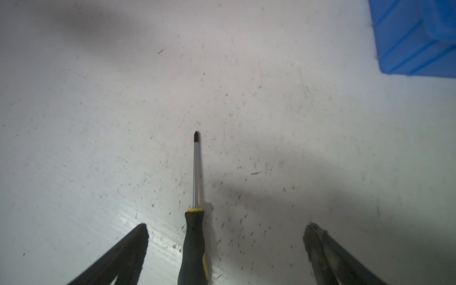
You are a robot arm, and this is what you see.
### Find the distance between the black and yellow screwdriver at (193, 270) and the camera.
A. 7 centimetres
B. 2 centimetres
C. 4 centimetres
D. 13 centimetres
D

